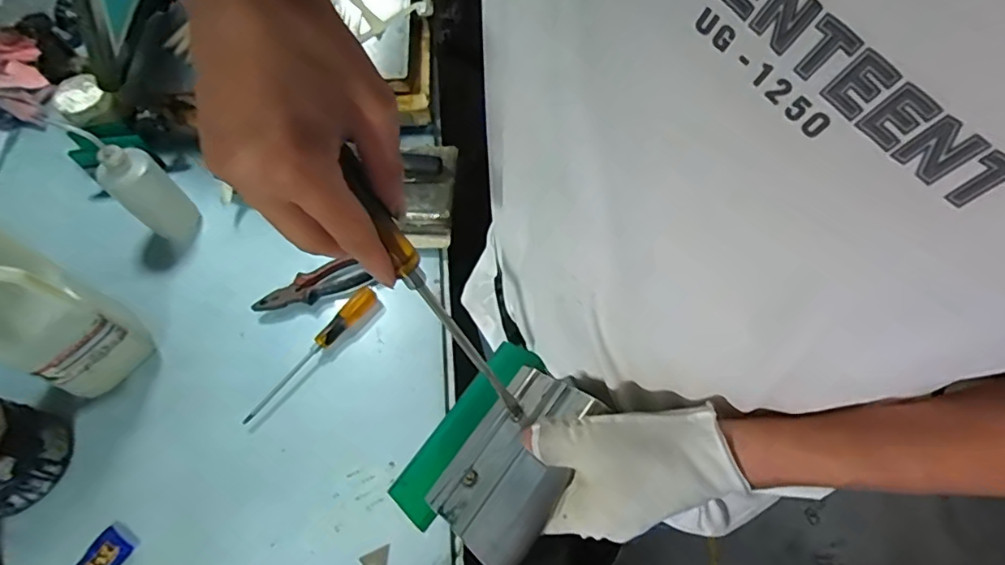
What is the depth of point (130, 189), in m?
0.749
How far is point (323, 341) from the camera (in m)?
0.732
